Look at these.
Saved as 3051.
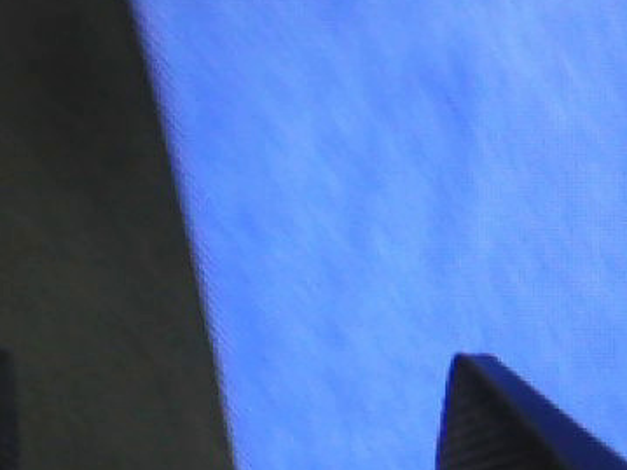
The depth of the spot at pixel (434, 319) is 31.6 cm.
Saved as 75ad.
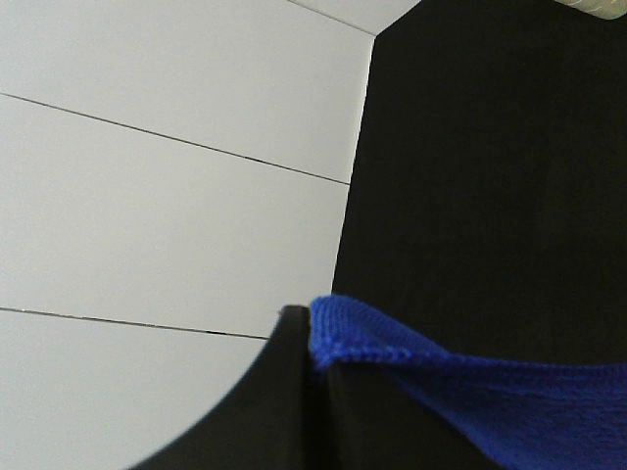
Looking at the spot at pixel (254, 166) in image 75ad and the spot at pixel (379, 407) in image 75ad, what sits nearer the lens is the spot at pixel (379, 407) in image 75ad.
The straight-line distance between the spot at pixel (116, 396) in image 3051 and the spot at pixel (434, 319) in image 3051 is 11.6 cm.
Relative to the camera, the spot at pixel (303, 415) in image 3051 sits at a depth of 31.6 cm.
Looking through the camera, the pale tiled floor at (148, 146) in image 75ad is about 105.2 cm away.
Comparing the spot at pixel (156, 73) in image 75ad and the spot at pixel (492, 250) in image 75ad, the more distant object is the spot at pixel (156, 73) in image 75ad.
